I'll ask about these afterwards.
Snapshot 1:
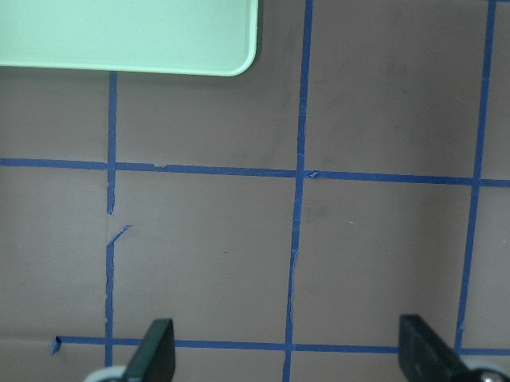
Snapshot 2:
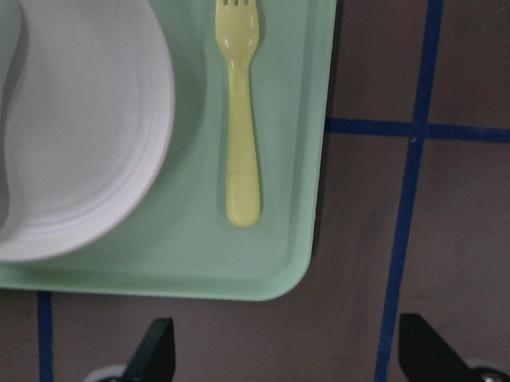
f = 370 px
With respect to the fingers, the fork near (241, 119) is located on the left.
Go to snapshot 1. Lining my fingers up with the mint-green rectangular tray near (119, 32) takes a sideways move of 7.2 inches left.
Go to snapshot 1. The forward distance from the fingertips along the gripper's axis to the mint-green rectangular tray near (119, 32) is 12.5 inches.
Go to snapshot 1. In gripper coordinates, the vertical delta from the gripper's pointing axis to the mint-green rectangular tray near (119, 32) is 8.8 inches up.
